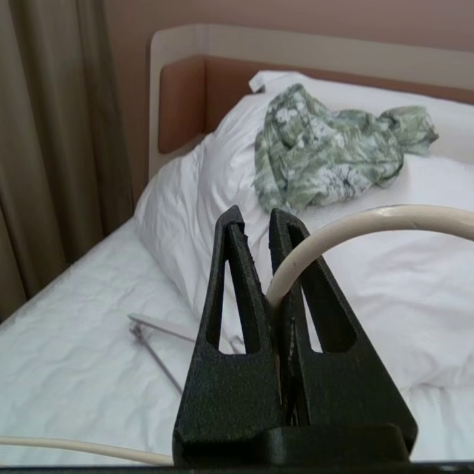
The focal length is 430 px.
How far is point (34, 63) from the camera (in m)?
1.63
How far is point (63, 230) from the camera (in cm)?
195.1
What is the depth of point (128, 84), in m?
1.88
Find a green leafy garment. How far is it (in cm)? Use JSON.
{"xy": [328, 152], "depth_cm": 88.8}
